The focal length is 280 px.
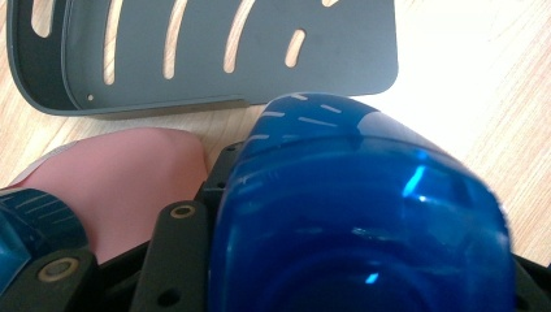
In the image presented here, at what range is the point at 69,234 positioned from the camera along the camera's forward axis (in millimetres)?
74

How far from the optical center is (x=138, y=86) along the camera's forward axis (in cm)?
18.9

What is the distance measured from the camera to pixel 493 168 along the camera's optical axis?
7.59 inches

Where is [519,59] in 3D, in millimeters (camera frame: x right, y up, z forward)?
(162, 65, 187)

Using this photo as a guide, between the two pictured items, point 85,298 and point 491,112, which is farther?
point 491,112

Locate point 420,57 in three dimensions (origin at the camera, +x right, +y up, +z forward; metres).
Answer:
(0.096, 0.066, 0.187)

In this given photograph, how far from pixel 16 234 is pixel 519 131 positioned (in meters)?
0.261

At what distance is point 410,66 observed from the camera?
7.39 inches

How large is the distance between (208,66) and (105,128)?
8.2 centimetres

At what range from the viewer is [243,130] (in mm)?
192

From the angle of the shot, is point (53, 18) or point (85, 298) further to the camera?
point (53, 18)

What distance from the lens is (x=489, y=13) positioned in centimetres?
18.5

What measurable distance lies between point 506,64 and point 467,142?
2.25 inches

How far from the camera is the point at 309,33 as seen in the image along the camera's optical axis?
0.186 m

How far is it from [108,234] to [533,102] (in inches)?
9.98

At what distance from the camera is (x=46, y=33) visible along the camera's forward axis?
17.2cm

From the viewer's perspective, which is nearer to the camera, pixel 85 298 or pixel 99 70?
pixel 85 298
